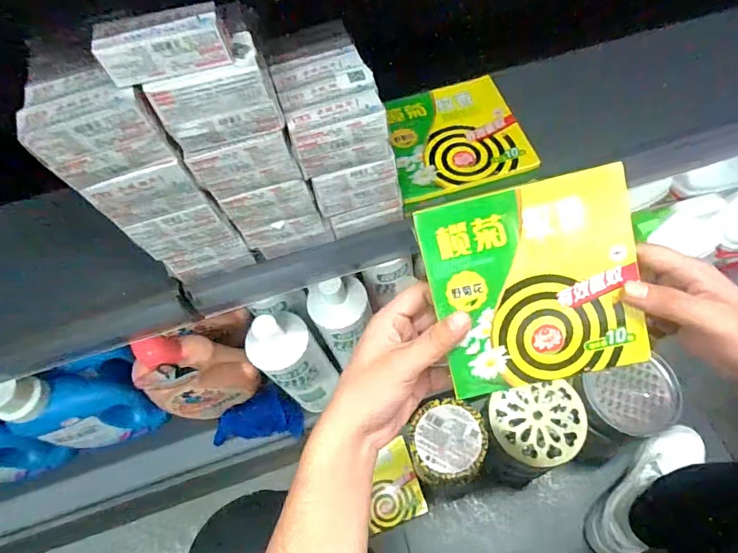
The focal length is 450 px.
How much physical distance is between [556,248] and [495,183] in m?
0.149

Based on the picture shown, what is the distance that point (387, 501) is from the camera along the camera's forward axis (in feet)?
2.507

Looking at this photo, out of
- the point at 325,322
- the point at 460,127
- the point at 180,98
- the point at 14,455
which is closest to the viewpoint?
the point at 180,98

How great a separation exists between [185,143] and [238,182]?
0.153 ft

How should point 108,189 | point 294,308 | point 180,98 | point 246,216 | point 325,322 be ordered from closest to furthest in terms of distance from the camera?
1. point 180,98
2. point 108,189
3. point 246,216
4. point 325,322
5. point 294,308

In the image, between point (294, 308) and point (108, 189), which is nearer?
point (108, 189)

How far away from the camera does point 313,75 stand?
35.0 cm

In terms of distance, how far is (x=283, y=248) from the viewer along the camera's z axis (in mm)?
438

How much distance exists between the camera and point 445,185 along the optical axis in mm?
433

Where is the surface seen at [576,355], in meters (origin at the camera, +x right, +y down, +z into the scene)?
(0.147, 0.056, 0.303)

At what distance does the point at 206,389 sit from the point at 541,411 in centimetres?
47.6

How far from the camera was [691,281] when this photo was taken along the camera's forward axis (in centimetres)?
28.6

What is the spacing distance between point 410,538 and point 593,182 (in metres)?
0.687

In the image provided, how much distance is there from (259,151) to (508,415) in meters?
0.502

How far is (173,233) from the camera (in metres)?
0.382

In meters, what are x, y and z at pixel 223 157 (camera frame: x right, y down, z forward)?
(-0.099, -0.081, 0.330)

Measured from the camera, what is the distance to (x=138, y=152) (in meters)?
0.312

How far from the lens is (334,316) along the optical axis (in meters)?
0.554

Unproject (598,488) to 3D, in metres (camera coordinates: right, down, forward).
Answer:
(0.403, 0.373, 0.739)

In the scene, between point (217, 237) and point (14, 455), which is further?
point (14, 455)

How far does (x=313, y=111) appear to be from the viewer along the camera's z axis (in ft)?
1.079

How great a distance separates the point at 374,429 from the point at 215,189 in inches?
8.31

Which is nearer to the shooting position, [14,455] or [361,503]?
[361,503]
